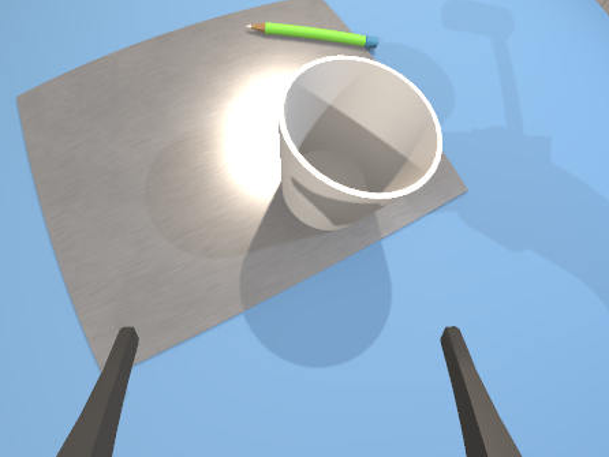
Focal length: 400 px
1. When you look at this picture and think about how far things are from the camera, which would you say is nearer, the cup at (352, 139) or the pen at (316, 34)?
The cup is nearer the lens.
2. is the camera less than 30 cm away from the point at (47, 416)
Yep.
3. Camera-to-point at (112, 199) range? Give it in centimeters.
It's 23.9 cm away.
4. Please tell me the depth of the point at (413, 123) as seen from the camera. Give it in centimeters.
Depth: 21.6 cm.
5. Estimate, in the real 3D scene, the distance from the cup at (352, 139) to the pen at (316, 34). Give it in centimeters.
Approximately 11.7 cm.
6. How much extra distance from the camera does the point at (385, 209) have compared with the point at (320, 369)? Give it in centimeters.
Just about 4.2 cm.
